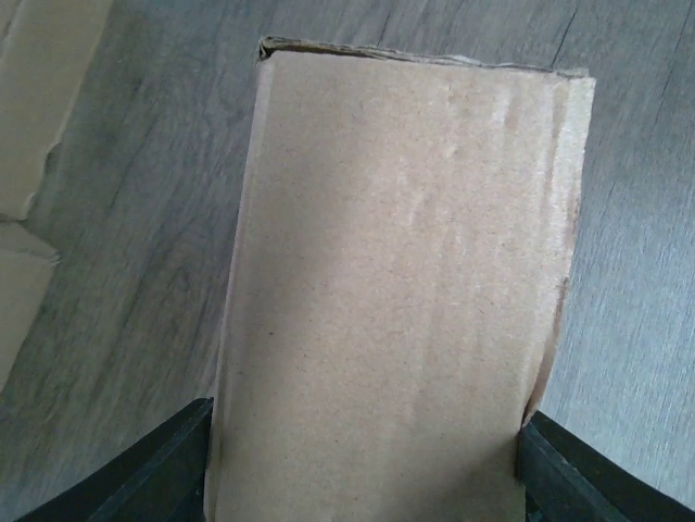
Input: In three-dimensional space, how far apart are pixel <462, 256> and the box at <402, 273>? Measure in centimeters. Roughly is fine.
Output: It's about 1 cm.
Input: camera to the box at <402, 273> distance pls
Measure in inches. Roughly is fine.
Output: It's 3 in away.
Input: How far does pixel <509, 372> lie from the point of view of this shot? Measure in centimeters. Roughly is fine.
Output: The depth is 8 cm.
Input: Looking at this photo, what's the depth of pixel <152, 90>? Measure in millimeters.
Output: I'd say 291 mm.
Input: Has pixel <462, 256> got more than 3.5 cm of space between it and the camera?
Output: Yep
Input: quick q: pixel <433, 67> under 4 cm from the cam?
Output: Nope
